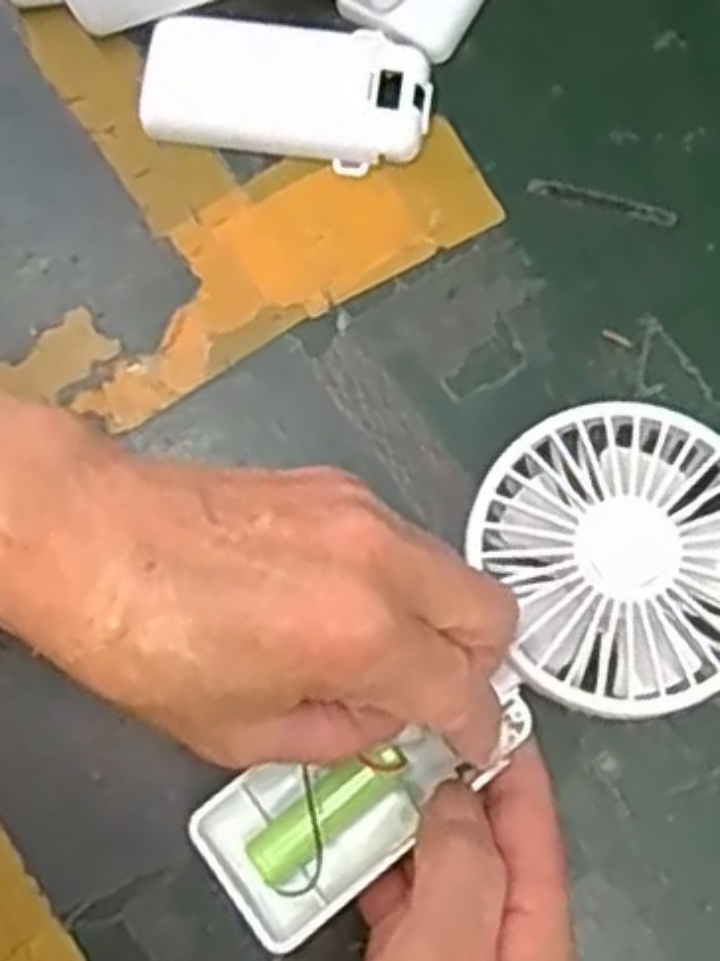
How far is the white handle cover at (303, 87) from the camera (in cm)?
40.4
